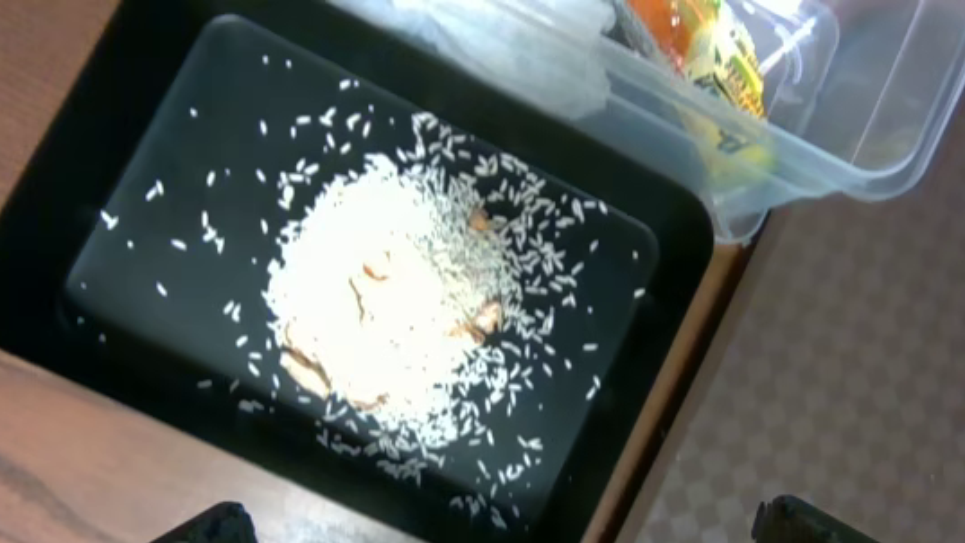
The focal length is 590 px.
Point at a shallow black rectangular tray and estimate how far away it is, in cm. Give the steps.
Pixel: (44, 317)
Endpoints: (53, 125), (643, 398)
Apparent span = sqrt((643 - 53)^2 + (398 - 125)^2) = 650 px
True span ≈ 27.3 cm
Distance = focal length * true span / apparent span = 590 * 27.3 / 650 = 24.8 cm
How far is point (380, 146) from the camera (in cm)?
28.4
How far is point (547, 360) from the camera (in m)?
0.289
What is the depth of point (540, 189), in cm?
29.2
